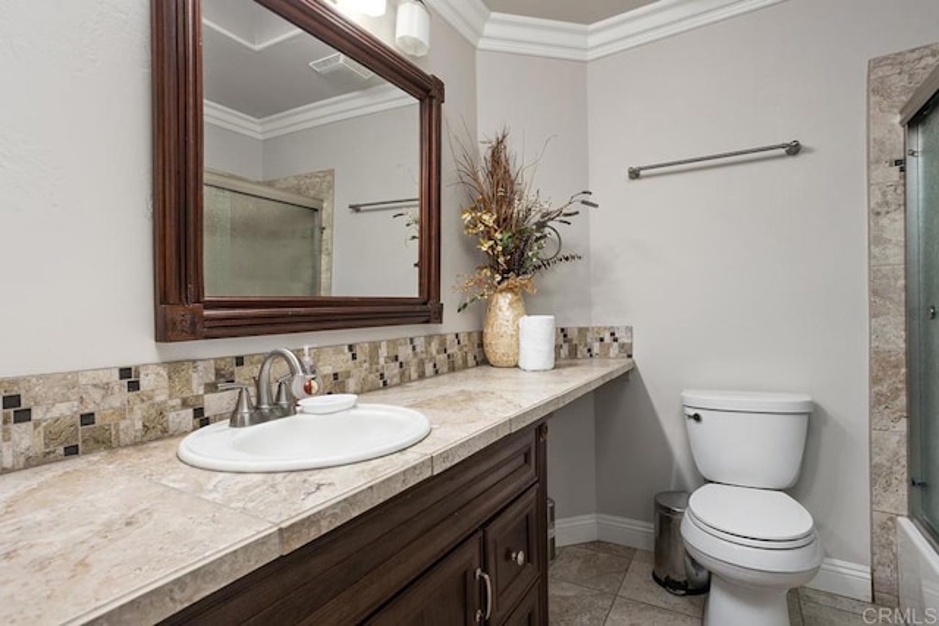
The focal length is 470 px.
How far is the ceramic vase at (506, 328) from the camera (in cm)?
189.4
